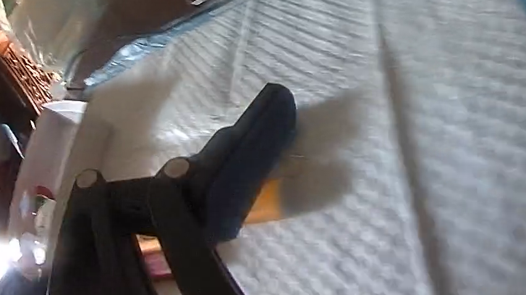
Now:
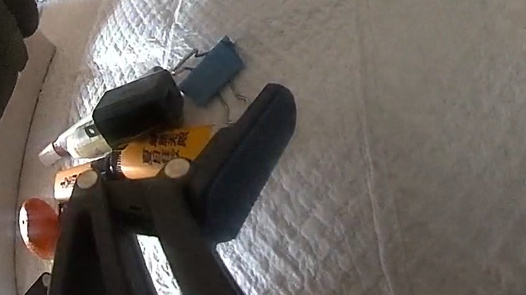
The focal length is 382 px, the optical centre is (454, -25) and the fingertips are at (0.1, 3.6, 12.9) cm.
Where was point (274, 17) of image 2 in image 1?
[318, 92]
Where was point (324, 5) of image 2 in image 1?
[359, 78]
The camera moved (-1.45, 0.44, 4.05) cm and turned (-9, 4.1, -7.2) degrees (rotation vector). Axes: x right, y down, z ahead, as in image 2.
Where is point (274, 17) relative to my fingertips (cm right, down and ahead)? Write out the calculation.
Match in image 1: (318, 92)
Lens distortion: too large to triangulate
Depth ≈ 16.3 cm
Right of the camera ≈ -8.4 cm
Down from the camera ≈ 2.0 cm
Offset = (right, down, depth) − fingertips = (-8.4, 2.0, 16.3) − (0.1, 3.6, 12.9) = (-8.5, -1.6, 3.4) cm
Between the fingers? no
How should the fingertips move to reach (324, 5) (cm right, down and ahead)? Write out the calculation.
Match in image 1: (359, 78)
Lens distortion: small
With the camera's turn undone = (359, 78) rotated by (9, -4.1, 7.2) degrees = (324, 3)
Parallax in y = 3 − 5 = -2 px, too small to triangulate
Depth ≈ 16.1 cm
Right of the camera ≈ -5.7 cm
Down from the camera ≈ 1.3 cm
Offset = (right, down, depth) − fingertips = (-5.7, 1.3, 16.1) − (0.1, 3.6, 12.9) = (-5.8, -2.3, 3.2) cm
Between the fingers? no
